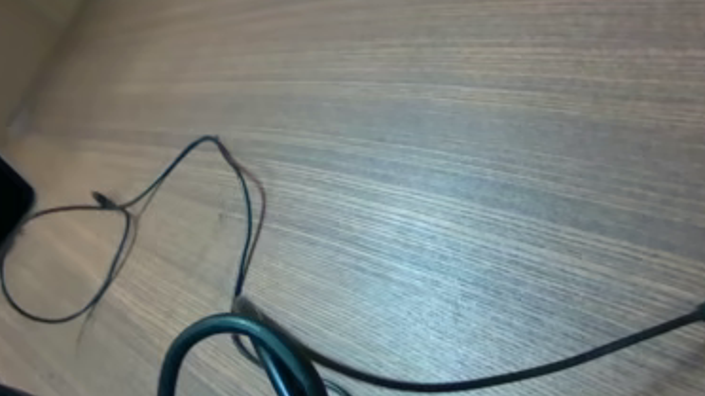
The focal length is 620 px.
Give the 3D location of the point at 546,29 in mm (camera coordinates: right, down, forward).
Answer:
(102, -88, 337)

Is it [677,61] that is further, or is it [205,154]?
[205,154]

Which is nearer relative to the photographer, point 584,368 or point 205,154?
point 584,368

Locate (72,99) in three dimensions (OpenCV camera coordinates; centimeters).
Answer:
(-34.4, -12.0, 75.6)

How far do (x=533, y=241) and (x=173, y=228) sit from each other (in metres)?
0.295

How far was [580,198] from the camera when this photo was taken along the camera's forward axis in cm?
27.6

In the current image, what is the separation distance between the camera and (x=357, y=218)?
0.356m

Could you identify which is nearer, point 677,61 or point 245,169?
point 677,61

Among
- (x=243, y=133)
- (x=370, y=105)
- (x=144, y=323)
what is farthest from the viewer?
(x=243, y=133)

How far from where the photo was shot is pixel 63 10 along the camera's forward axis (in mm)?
903

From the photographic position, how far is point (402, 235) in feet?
1.080

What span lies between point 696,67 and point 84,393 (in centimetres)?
44.0

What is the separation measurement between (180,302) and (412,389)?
20.9 centimetres

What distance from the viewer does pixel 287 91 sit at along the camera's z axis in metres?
0.464

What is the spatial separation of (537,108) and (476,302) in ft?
0.340

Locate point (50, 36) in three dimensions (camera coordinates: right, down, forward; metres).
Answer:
(-0.438, -0.232, 0.896)

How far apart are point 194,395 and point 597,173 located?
0.863 feet

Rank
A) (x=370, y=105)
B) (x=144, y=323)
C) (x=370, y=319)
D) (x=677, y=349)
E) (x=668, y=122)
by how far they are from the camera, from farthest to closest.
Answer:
(x=144, y=323), (x=370, y=105), (x=370, y=319), (x=668, y=122), (x=677, y=349)

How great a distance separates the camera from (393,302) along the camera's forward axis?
31.1 centimetres

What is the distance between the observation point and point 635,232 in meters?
0.254

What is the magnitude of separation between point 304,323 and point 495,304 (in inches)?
4.54

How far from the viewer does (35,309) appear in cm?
56.0

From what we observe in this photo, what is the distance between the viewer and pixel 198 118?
533 mm
